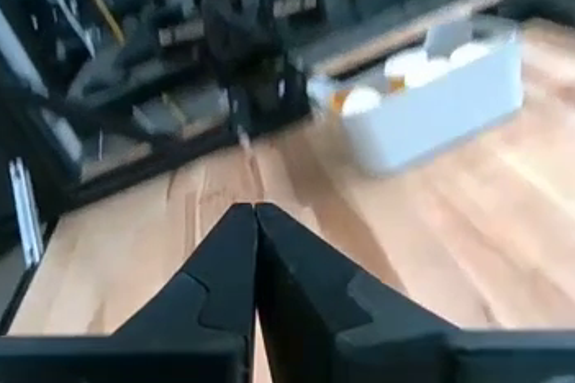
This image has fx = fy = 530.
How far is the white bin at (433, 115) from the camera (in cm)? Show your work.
Real size ≈ 18.0 cm
Edge pixels: (346, 133), (520, 48)
Size in the image = √((520 − 346)² + (133 − 48)²) = 194 px
Distance from the camera = focal length × real size / size in the image = 530 × 18.0 / 194 = 49.2 cm
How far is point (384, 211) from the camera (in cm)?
48.2
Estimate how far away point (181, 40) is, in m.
0.571
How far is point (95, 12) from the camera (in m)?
3.764
